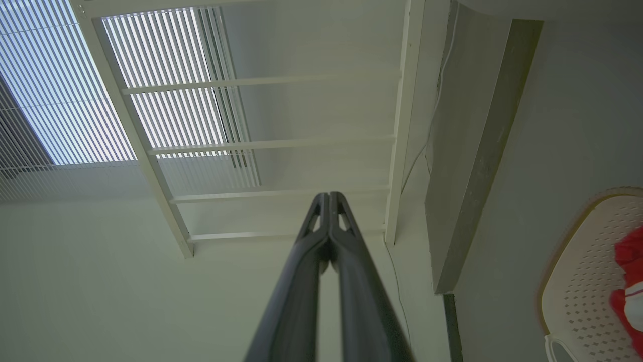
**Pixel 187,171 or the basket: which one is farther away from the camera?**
pixel 187,171

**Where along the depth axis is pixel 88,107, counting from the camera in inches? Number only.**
39.1

